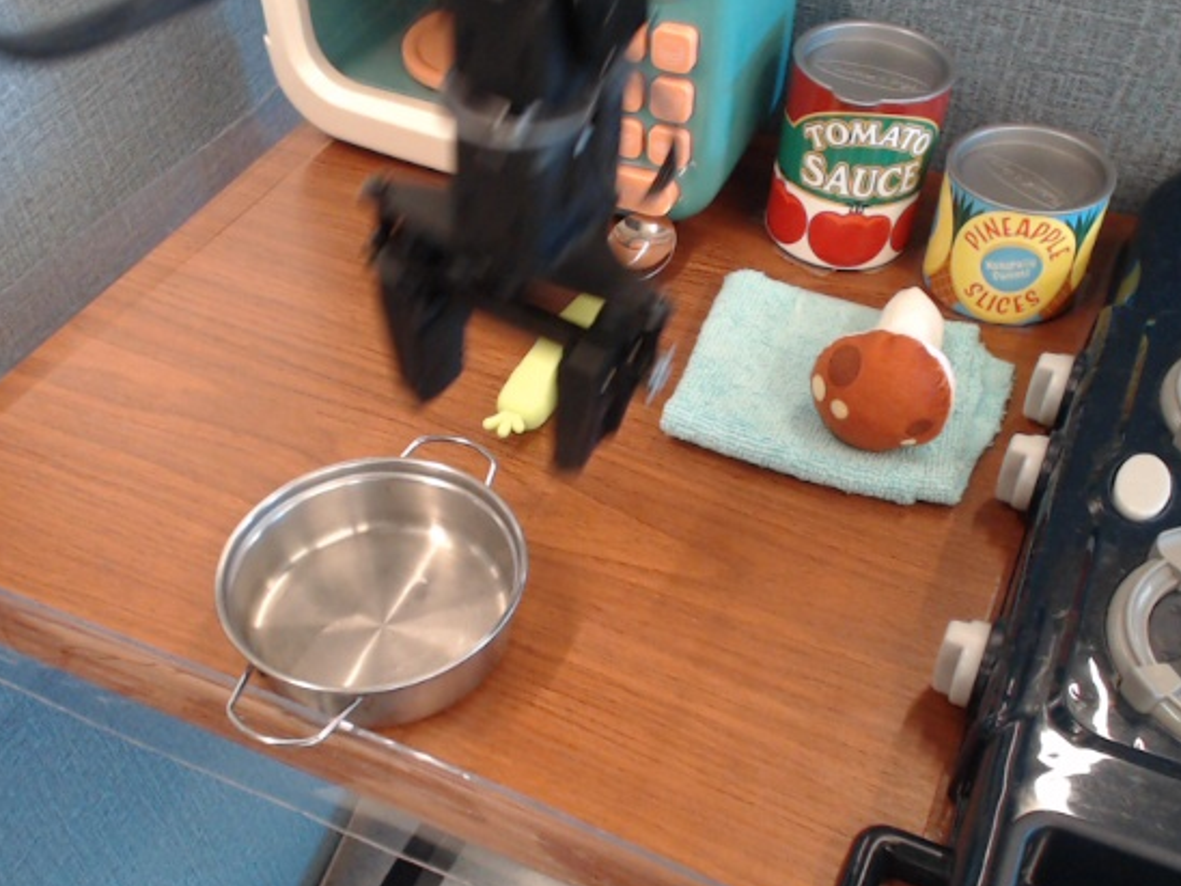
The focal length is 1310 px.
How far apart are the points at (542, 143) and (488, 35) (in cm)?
2.8
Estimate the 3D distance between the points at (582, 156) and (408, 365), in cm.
9.3
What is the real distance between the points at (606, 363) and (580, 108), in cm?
6.8
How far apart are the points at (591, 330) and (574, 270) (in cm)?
1.7
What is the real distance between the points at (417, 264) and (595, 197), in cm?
5.8
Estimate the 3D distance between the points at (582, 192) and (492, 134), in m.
0.04
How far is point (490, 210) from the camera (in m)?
0.35
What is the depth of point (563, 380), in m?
0.37
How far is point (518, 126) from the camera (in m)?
0.32
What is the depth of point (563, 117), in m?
0.33
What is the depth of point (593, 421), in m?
0.38
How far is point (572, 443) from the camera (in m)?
0.39
